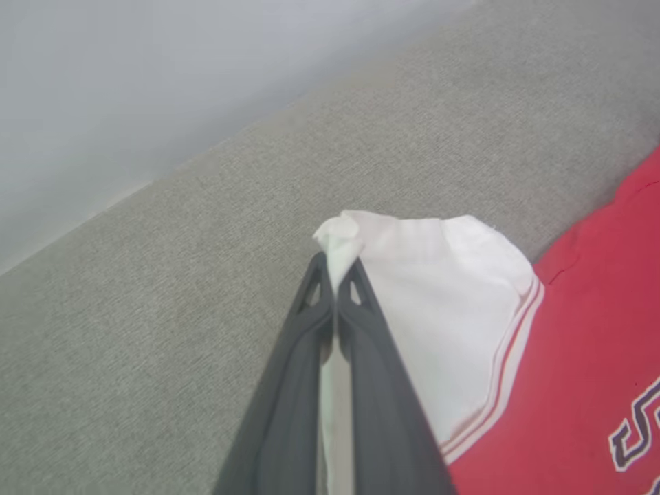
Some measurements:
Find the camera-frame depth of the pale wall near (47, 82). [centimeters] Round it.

32

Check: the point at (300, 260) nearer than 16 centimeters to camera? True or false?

false

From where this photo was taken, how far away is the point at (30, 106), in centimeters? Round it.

32

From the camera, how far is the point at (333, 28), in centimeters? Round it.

47

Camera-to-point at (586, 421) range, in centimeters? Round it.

19

